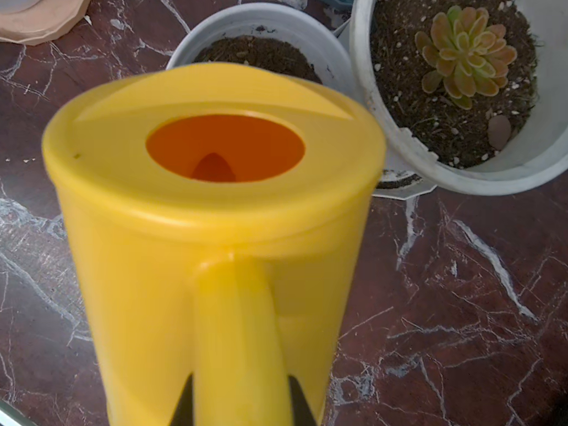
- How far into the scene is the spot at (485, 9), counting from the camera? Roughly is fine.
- 27 cm
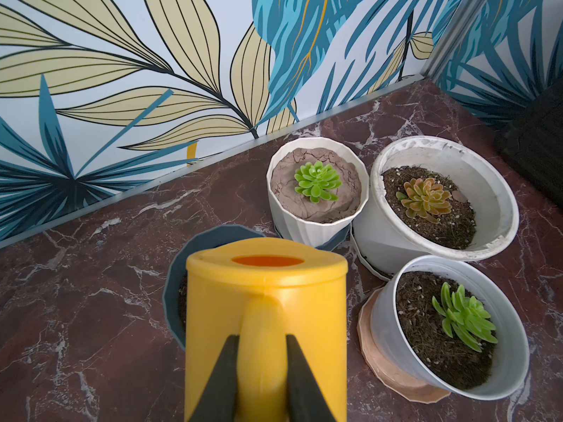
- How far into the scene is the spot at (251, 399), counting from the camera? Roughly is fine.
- 7 cm
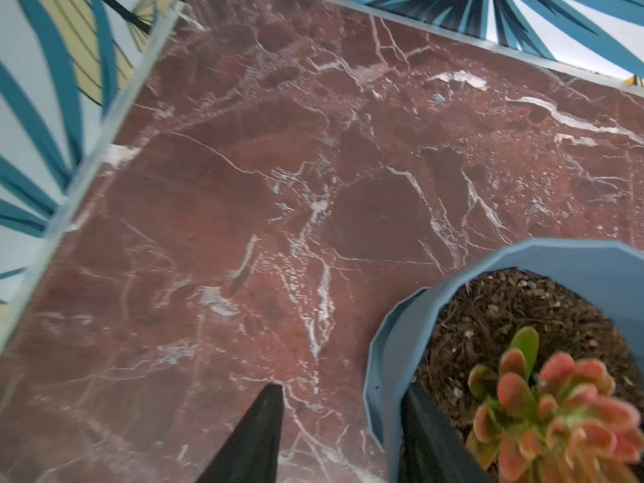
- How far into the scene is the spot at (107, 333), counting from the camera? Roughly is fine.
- 22 cm
